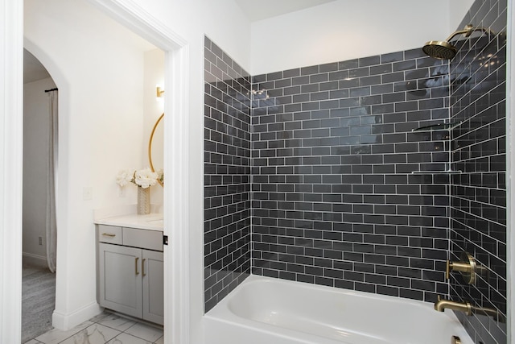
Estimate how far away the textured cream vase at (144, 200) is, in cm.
293.2
